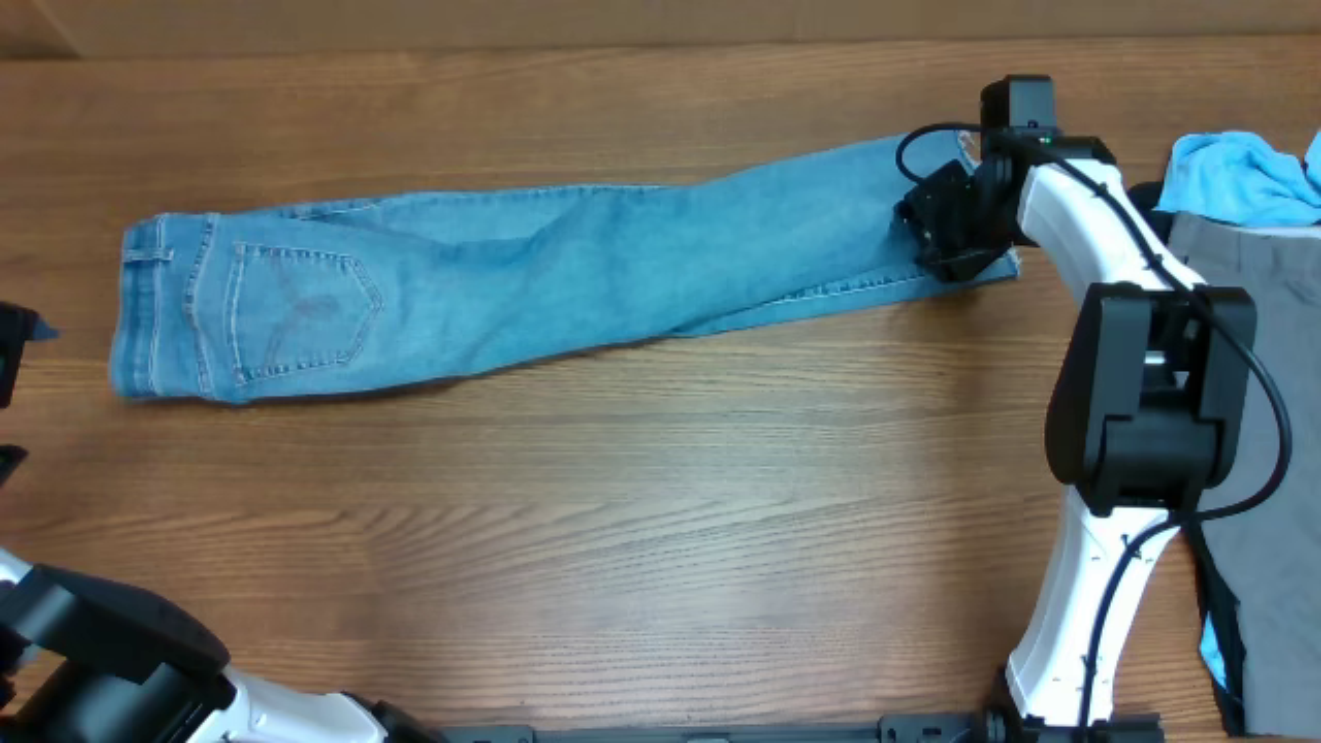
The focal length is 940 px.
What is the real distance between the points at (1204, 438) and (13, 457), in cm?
81.2
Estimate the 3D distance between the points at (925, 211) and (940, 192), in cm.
2.5
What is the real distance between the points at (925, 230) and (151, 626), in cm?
71.0
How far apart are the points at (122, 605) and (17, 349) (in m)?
0.297
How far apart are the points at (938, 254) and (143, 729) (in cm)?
73.5
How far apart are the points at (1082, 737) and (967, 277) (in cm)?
41.5
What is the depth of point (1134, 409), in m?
0.548
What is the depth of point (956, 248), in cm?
88.5
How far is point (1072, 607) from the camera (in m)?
0.621
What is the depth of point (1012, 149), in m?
0.729
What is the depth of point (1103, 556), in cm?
59.6
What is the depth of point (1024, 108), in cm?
78.0
